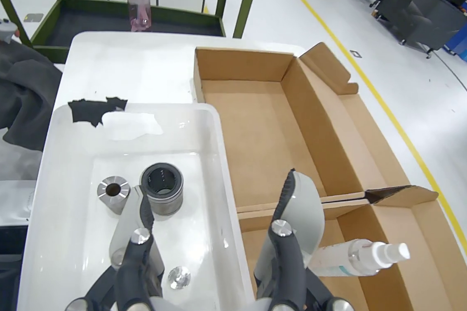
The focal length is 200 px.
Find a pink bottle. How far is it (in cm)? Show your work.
Position in the image: (137, 2)
Endpoints: (127, 3), (150, 1)
Size in the image = √((150 − 127)² + (3 − 1)²) = 23 px
Real size ≈ 7.5 cm
Depth = focal length × real size ÷ size in the image = 200 × 7.5 ÷ 23 = 65.2 cm
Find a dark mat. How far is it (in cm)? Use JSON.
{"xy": [99, 23], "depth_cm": 73.0}
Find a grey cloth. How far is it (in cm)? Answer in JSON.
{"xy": [12, 85], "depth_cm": 40.6}
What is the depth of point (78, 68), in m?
0.386
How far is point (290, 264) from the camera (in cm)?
7.4
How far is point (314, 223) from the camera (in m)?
0.092
